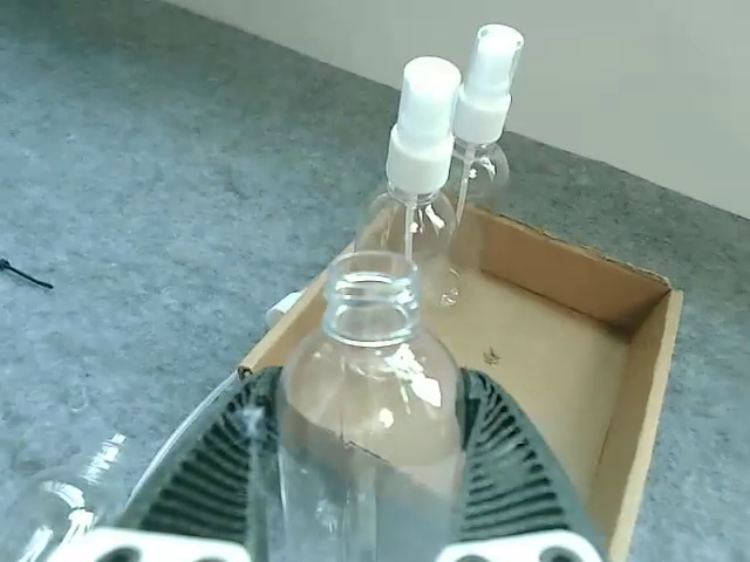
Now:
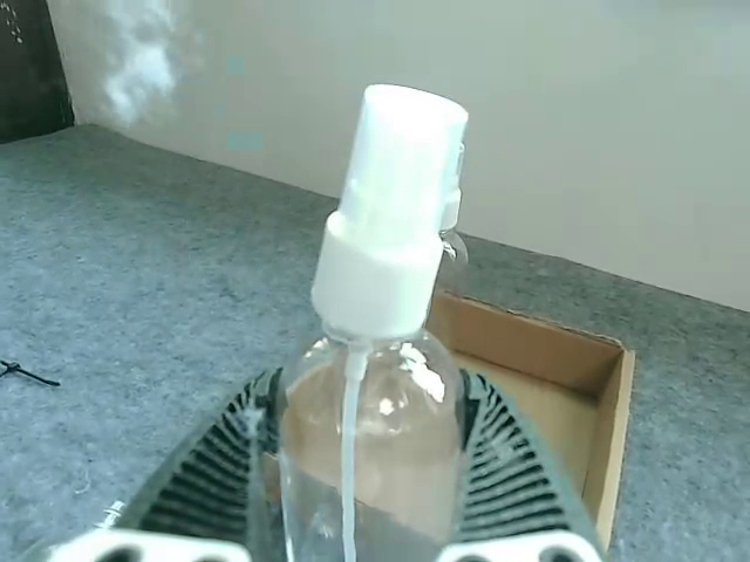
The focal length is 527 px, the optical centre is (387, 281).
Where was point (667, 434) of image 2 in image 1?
[700, 378]
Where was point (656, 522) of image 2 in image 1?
[679, 475]
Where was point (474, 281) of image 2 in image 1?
[505, 187]
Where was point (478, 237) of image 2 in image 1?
[515, 132]
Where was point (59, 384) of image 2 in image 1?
[52, 286]
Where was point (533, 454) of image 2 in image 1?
on the gripper
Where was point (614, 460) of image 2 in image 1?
[649, 421]
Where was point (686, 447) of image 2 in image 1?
[719, 394]
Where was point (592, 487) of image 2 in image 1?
[618, 441]
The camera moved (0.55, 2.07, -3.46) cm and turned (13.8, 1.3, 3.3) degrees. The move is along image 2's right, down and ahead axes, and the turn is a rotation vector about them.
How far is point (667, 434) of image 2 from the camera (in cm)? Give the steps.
In image 1: (700, 378)
Lens distortion: small
Corrected for the turn = (700, 378) rotated by (-13.8, -1.3, -3.3) degrees = (715, 496)
Parallax in y = 496 − 434 = 62 px
Pixels from centre = 496 − 281 = 215 px
Depth = (focal length × move down − pixels from centre × move ahead) / parallax = (527 × 2.07 − 215 × (-3.46)) / 62 = (1090.89 − (-743.9)) / 62 = 1834.79 / 62 = 29.6 cm
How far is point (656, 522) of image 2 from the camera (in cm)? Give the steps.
In image 1: (679, 475)
Lens distortion: small
Corrected for the turn = (679, 475) rotated by (-13.8, -1.3, -3.3) degrees = (715, 612)
Parallax in y = 612 − 522 = 90 px
Pixels from centre = 612 − 281 = 331 px
Depth = (focal length × move down − pixels from centre × move ahead) / parallax = (527 × 2.07 − 331 × (-3.46)) / 90 = (1090.89 − (-1145.26)) / 90 = 2236.15 / 90 = 24.8 cm
